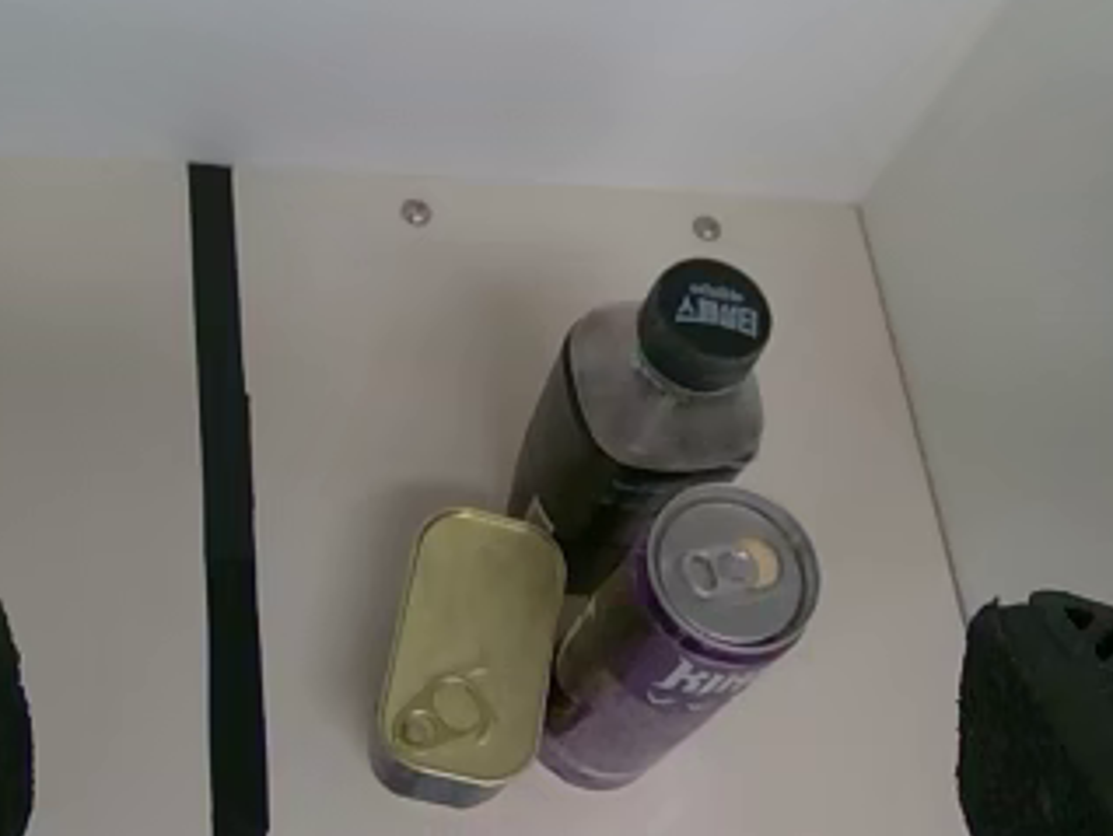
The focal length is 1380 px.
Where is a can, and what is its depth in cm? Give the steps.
Position in the image: (712, 599)
Edges: (603, 589), (734, 694)
Size in pixels = √((734 - 603)² + (694 - 589)²) = 168 px
True size ≈ 5.1 cm
Distance from the camera = focal length · true size / size in pixels = 1380 · 5.1 / 168 = 41.9 cm
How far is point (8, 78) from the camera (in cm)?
53.6
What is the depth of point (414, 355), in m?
0.585
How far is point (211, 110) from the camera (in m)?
0.568
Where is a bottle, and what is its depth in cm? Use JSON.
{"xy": [649, 411], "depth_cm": 44.7}
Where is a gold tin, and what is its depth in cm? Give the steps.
Position in the image: (477, 617)
Edges: (392, 642), (546, 675)
Size in pixels = √((546 - 392)² + (675 - 642)²) = 157 px
True size ≈ 5.5 cm
Distance from the camera = focal length · true size / size in pixels = 1380 · 5.5 / 157 = 48.3 cm
